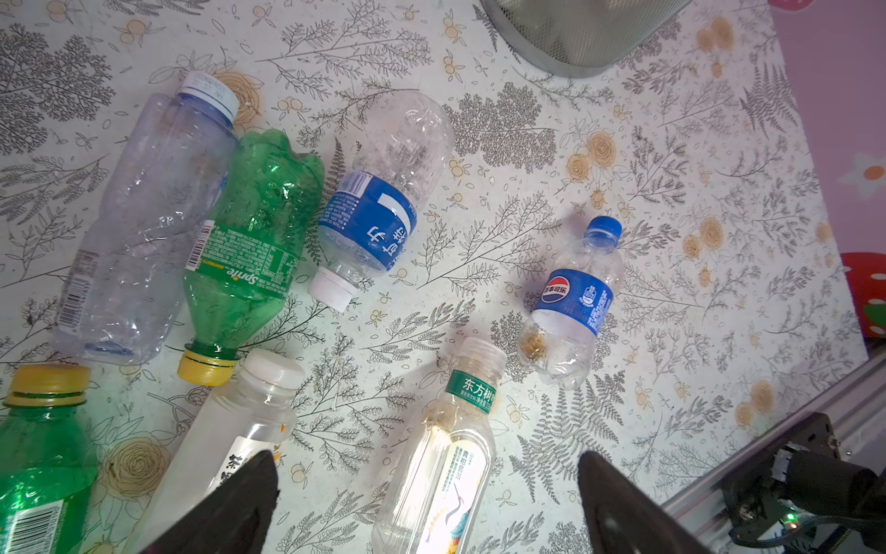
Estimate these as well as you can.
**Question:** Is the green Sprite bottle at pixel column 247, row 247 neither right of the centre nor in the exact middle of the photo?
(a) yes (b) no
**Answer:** a

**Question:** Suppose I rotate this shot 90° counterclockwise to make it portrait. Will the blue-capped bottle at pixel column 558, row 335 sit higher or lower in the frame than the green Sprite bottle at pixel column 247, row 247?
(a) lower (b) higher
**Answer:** b

